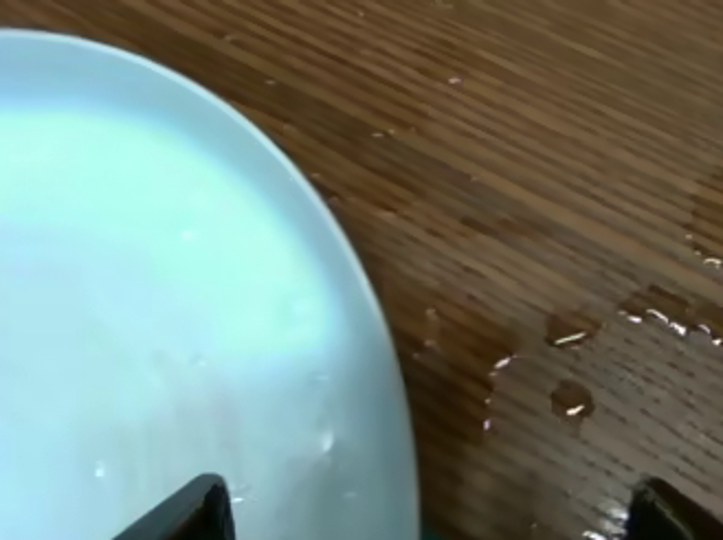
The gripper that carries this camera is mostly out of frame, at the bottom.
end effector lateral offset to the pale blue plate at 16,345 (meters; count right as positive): -0.09
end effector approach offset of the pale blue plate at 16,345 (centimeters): 6
